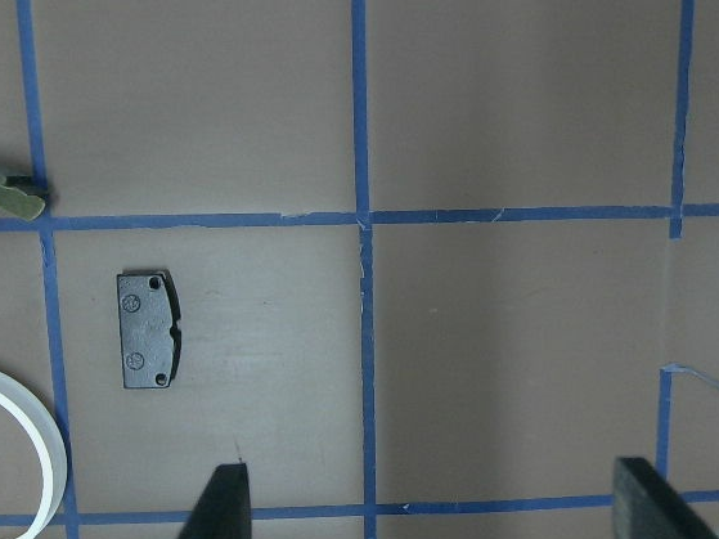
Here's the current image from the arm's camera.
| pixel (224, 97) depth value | 44.1 cm. |
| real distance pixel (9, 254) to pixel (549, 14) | 44.2 cm. |
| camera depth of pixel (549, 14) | 43.2 cm. |
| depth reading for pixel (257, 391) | 47.6 cm. |
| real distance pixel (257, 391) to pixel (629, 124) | 35.4 cm. |
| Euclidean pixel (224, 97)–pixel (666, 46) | 33.2 cm. |
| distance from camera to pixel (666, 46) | 43.6 cm. |
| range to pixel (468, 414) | 48.0 cm. |
